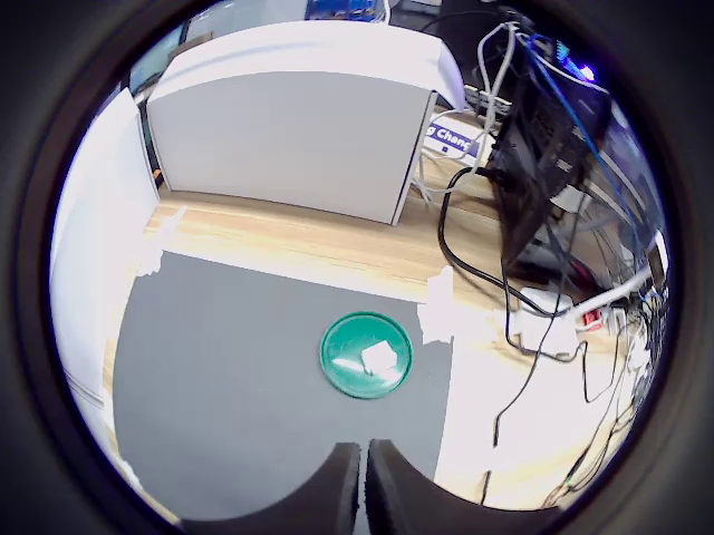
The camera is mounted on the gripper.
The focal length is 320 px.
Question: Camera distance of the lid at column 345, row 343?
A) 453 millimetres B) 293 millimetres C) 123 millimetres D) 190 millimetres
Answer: B

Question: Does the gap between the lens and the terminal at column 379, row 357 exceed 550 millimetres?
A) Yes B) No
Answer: B

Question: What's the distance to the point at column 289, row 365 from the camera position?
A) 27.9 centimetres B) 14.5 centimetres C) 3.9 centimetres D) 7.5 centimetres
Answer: A

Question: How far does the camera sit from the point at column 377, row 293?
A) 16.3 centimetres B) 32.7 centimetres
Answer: B

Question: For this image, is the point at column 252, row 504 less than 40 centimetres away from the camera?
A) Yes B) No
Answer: A

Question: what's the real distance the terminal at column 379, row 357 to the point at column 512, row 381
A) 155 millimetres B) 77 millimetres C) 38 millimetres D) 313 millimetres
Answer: A

